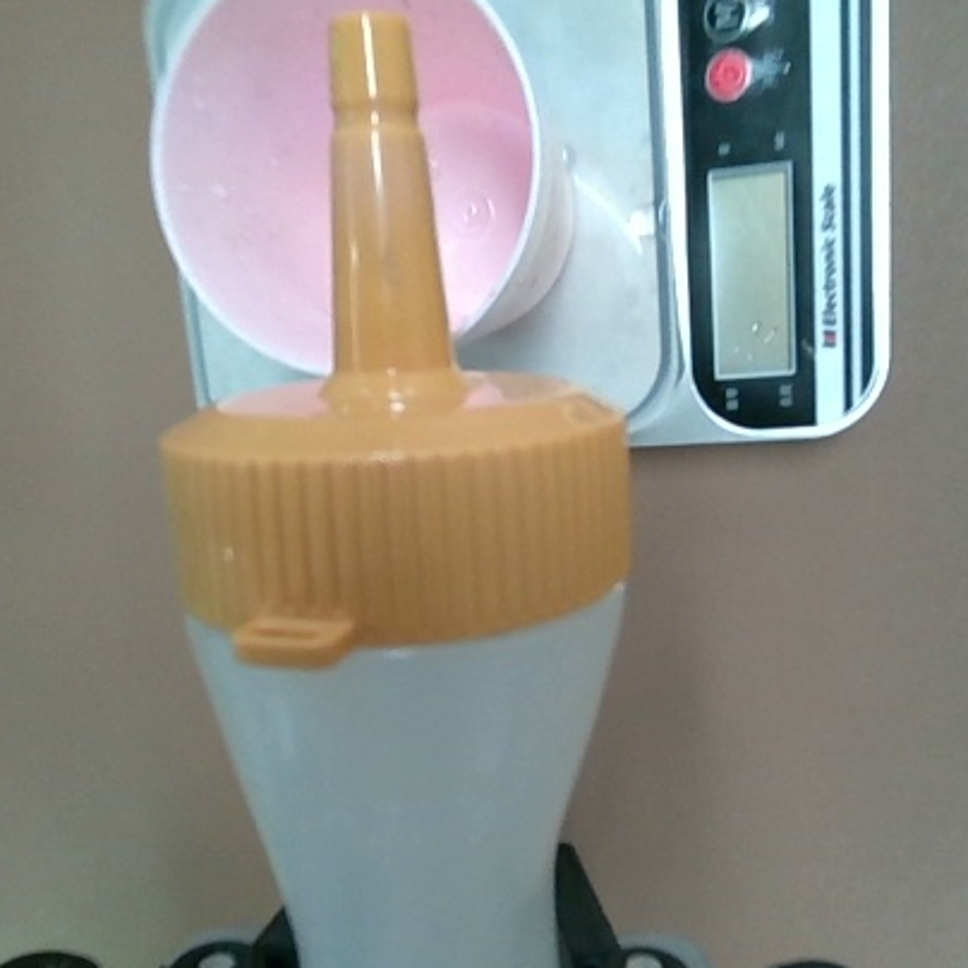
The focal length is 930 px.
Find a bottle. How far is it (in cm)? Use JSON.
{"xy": [401, 525], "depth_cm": 8.8}
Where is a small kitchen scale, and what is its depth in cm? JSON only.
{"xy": [715, 106], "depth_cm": 24.0}
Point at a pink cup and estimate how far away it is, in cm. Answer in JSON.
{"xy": [240, 113], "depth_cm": 17.8}
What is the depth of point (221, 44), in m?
0.171
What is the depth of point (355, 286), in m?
0.101
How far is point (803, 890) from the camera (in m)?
0.299
